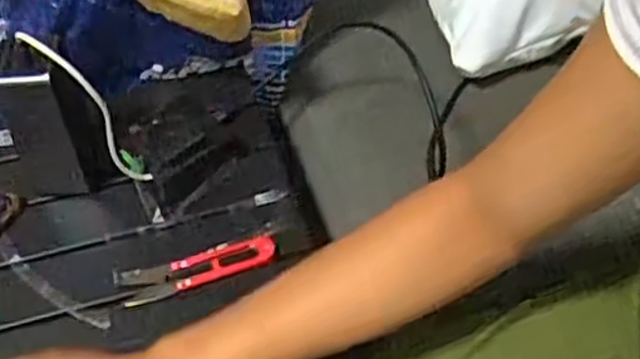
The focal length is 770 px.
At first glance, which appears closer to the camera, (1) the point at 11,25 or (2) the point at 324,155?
(1) the point at 11,25

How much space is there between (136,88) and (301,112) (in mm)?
164

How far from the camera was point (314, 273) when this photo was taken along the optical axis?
459 millimetres

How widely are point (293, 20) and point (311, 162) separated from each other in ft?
0.453

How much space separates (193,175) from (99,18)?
165mm

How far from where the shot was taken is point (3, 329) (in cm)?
54.8

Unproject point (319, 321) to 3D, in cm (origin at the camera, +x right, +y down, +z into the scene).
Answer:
(0.0, 8.2, 44.7)

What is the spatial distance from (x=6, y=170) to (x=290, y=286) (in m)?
0.341

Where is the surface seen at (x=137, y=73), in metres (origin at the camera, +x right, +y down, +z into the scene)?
(-0.170, -0.099, 0.707)

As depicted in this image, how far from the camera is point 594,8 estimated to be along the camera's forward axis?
2.482 ft

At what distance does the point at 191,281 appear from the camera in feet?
1.874

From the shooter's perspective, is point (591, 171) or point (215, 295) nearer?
point (591, 171)

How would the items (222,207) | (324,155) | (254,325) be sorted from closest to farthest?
1. (254,325)
2. (222,207)
3. (324,155)

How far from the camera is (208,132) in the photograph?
2.055ft

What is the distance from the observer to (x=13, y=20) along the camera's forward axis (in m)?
0.653

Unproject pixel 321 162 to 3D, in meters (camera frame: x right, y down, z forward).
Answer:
(0.002, -0.017, 0.762)

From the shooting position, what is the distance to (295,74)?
76.7 centimetres

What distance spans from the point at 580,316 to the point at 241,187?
27.0cm

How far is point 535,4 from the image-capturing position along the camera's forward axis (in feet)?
2.395

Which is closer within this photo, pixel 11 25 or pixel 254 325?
pixel 254 325

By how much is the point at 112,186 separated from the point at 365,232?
0.259 meters

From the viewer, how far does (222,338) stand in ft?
1.448

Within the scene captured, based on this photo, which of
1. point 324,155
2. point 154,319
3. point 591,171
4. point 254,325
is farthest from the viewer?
point 324,155
